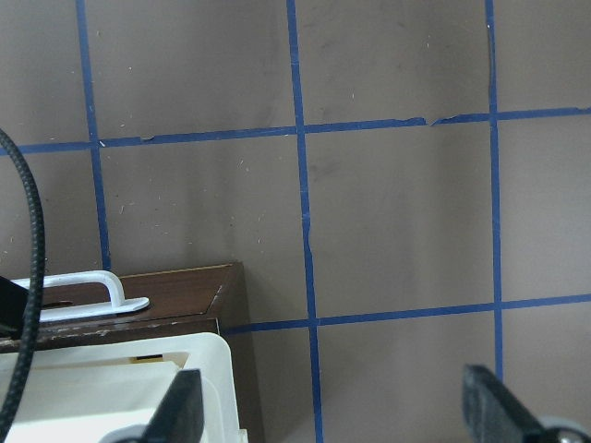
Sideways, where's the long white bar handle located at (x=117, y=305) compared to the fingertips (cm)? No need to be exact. 17 centimeters to the left
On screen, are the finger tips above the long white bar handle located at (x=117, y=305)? No
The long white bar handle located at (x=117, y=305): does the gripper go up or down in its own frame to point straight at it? Down
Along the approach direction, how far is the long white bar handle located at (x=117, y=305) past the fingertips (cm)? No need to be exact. Approximately 20 centimeters
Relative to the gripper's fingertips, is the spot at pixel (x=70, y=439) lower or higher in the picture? Lower
